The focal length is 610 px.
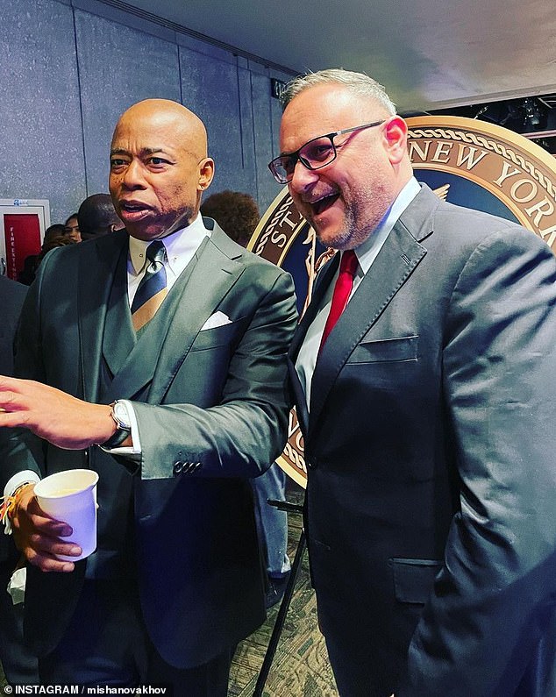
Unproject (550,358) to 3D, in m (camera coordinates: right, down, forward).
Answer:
(0.42, 0.01, 0.94)

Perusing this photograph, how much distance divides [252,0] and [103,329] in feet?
15.5

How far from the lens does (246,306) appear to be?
53.2 inches

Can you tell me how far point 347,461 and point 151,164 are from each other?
763mm

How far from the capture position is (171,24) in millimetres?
5496

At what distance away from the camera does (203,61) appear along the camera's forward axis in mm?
6074

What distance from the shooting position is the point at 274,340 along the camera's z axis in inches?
54.4

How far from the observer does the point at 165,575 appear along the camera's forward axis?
132 centimetres

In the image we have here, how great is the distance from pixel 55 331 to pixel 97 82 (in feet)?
13.6

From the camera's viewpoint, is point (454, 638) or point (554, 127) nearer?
point (454, 638)

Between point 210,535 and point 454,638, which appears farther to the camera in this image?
point 210,535

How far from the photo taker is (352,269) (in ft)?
4.15

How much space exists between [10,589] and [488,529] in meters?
1.21

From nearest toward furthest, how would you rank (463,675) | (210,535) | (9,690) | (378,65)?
(463,675) → (210,535) → (9,690) → (378,65)

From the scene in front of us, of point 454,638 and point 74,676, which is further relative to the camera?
point 74,676

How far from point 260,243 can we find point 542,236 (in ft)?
3.35

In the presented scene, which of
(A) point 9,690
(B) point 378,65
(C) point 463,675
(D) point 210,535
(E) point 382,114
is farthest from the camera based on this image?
(B) point 378,65

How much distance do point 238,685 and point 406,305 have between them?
1922mm

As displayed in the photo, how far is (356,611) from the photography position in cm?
122

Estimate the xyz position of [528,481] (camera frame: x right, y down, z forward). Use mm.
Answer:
(377, 201, 913)

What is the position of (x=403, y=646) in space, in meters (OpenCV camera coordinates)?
(0.24, 0.56, 1.14)

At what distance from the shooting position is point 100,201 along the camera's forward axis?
117 inches

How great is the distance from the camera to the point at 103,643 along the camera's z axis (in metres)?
1.36
